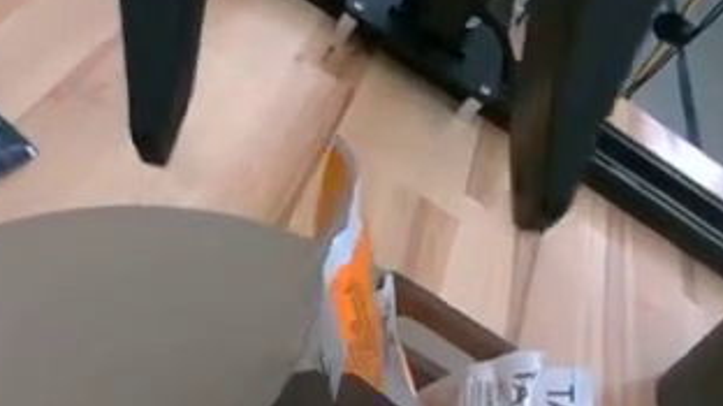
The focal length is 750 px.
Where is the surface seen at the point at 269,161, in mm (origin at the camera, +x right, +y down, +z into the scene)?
(-52, -23, 422)

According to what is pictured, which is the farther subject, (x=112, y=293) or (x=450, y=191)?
(x=450, y=191)

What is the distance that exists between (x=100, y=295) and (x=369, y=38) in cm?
32.6

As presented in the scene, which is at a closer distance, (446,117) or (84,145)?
(84,145)

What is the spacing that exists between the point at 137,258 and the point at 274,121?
0.15 meters

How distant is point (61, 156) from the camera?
344 millimetres

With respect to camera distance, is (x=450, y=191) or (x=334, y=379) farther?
(x=450, y=191)

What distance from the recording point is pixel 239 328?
332 millimetres

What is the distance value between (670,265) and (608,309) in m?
0.11

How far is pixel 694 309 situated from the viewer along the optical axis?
563mm

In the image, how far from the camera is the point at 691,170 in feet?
2.39

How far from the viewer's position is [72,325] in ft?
0.94

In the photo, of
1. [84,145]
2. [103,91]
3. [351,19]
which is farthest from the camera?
[351,19]

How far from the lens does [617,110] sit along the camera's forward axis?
0.72 meters

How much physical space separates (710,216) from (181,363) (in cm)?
50.4

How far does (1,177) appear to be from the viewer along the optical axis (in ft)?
1.04

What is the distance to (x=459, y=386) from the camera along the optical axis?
0.29 metres

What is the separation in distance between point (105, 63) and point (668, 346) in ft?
1.29

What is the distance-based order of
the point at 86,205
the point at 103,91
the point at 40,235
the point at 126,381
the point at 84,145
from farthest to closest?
1. the point at 103,91
2. the point at 84,145
3. the point at 86,205
4. the point at 40,235
5. the point at 126,381

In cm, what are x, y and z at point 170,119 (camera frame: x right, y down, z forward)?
(-2.6, -1.1, 9.9)

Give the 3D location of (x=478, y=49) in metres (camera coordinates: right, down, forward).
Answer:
(0.083, -0.111, 0.583)

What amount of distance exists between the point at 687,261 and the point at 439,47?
0.822 feet

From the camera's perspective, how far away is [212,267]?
34.6 cm
